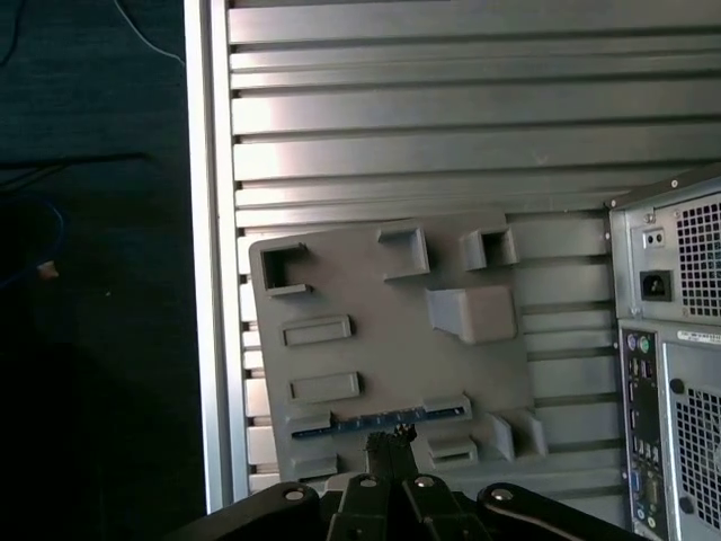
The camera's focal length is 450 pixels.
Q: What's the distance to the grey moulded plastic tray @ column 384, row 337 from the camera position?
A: 14.6 inches.
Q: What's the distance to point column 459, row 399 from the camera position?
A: 13.8 inches.
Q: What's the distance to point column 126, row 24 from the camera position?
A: 48.8 inches.
